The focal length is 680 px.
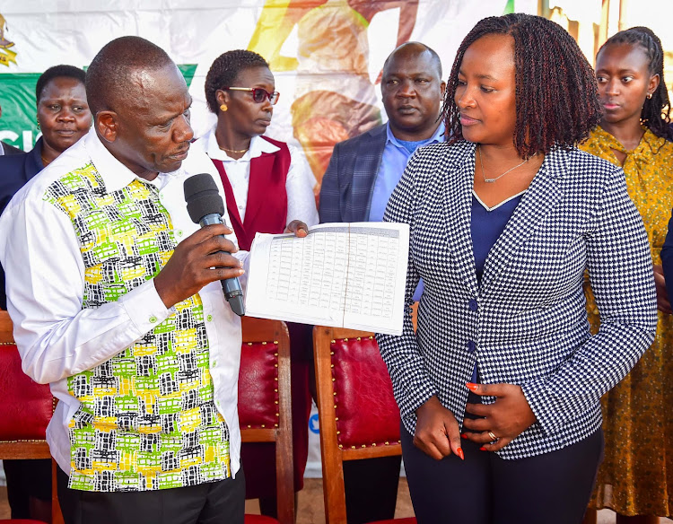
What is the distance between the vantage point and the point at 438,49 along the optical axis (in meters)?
3.55

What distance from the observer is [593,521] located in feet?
8.53

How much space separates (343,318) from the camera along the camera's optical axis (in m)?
1.53

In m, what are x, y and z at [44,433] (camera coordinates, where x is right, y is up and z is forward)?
(-0.87, -0.51, 2.04)

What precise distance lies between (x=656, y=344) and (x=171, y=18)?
9.18 feet

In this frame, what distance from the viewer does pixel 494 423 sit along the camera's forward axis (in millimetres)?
1443

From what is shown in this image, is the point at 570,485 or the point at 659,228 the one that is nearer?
the point at 570,485

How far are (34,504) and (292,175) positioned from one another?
169cm

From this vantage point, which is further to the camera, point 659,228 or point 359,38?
point 359,38

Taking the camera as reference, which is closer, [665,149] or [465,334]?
[465,334]

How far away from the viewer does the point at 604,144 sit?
2.38m

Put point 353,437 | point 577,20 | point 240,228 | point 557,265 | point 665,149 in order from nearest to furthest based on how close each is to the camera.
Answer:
1. point 557,265
2. point 353,437
3. point 665,149
4. point 240,228
5. point 577,20

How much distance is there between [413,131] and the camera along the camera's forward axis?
3076 millimetres

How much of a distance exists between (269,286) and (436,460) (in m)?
0.54

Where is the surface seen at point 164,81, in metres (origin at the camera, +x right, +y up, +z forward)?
(-0.38, 0.40, 1.50)

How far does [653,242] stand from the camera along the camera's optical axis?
7.45 ft

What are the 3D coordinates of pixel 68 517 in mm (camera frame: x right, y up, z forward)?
(-603, -575, 1541)

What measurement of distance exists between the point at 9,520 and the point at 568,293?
5.48 ft

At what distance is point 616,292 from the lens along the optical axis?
4.87 ft

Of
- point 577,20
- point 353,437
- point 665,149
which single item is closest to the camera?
point 353,437

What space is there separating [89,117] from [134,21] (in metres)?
0.84

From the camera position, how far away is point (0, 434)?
6.66 ft

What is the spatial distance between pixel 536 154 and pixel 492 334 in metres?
0.43
